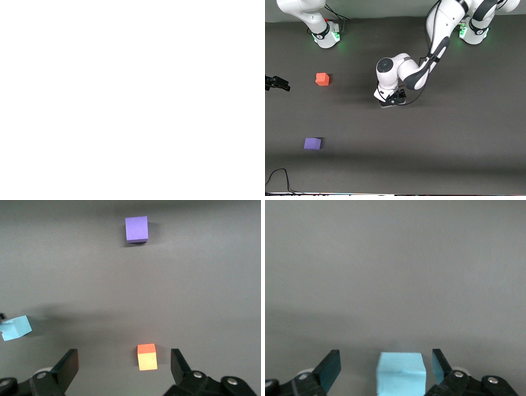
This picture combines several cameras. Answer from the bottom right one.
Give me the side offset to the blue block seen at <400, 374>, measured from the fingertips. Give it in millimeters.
right 15mm
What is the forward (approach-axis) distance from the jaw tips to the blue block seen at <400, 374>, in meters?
0.017m
